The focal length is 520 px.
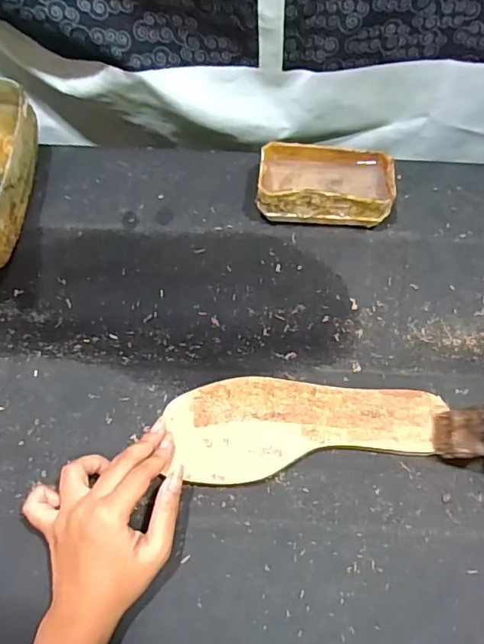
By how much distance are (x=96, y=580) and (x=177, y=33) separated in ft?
1.987

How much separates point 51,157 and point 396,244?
1.186 ft

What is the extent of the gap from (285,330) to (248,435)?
125 mm

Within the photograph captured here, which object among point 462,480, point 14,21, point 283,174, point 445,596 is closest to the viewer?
point 445,596

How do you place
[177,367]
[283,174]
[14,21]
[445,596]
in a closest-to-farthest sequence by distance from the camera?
[445,596] < [177,367] < [283,174] < [14,21]

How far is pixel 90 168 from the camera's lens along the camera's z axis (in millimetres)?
535

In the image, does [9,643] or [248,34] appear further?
[248,34]

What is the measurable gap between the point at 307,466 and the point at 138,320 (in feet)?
0.715

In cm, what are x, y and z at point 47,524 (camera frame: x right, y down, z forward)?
(-13.5, 14.1, 35.9)

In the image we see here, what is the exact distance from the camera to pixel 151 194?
0.524m

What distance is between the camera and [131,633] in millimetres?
356

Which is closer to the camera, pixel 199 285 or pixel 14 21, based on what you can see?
pixel 199 285

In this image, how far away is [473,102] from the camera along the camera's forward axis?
0.742 metres

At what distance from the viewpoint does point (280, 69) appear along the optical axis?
0.666 meters

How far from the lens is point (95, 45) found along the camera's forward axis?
633 mm

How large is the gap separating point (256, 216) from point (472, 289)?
0.735 ft

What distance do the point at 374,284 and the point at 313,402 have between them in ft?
0.490

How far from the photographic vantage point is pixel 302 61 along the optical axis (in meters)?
0.657

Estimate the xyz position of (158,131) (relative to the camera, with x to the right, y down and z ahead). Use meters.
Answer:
(-0.120, -0.276, 0.764)

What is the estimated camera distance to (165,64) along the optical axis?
0.668 m

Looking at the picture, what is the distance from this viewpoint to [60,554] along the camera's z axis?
349 mm

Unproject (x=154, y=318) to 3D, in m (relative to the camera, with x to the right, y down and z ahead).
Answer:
(-0.085, -0.003, 0.507)

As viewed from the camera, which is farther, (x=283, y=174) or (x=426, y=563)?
(x=283, y=174)
